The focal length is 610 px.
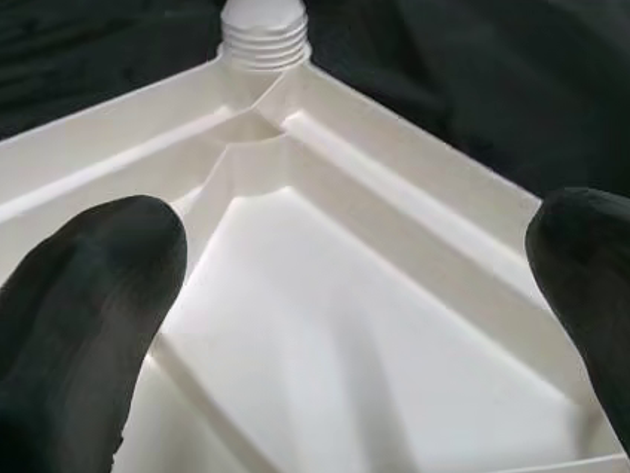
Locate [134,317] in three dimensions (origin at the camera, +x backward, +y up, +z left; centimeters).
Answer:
(-8.4, -1.1, 2.5)

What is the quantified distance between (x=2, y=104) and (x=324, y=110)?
0.21m

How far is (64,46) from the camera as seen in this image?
1.351 feet

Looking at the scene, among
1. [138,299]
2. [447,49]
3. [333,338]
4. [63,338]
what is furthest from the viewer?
[447,49]

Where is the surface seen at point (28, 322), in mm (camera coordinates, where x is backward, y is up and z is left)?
(-63, -9, 30)

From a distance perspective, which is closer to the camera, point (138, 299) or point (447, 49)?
point (138, 299)

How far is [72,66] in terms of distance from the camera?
395 millimetres

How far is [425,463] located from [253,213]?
152mm

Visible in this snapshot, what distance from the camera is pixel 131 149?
1.006 feet

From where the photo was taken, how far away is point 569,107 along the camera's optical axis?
377 mm

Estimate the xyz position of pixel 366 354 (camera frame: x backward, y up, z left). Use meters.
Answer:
(-0.255, -0.049, -0.021)

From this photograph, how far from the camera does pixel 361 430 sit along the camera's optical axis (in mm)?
229

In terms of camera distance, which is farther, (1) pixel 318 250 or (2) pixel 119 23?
(2) pixel 119 23

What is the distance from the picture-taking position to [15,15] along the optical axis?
43.8cm

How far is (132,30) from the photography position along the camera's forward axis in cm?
42.5

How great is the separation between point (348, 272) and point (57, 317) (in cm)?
22.7

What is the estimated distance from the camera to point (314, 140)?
0.32 metres

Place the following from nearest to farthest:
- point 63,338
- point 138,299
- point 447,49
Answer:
point 63,338 < point 138,299 < point 447,49

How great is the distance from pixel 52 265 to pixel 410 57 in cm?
37.4

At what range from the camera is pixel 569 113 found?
14.64 inches

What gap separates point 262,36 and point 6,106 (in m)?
0.18

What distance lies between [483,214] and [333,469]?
0.424ft

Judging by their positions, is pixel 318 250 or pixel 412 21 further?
pixel 412 21
